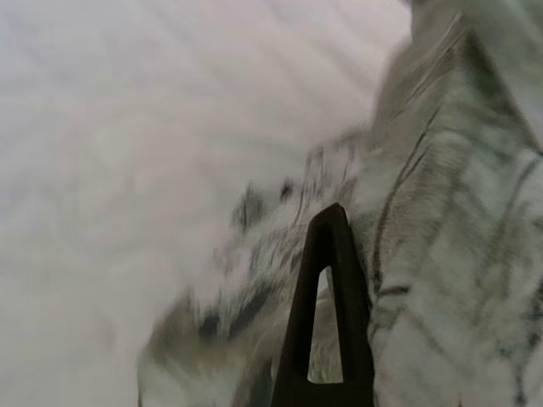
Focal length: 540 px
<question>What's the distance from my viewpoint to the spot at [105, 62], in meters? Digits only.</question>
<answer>0.527</answer>
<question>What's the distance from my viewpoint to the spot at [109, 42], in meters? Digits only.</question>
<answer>0.546</answer>
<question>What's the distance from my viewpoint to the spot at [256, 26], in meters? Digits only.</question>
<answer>0.607</answer>
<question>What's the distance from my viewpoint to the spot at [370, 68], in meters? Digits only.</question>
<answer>0.583</answer>
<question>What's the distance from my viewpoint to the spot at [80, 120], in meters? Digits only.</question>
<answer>0.471</answer>
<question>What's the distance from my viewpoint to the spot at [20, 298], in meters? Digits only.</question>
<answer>0.360</answer>
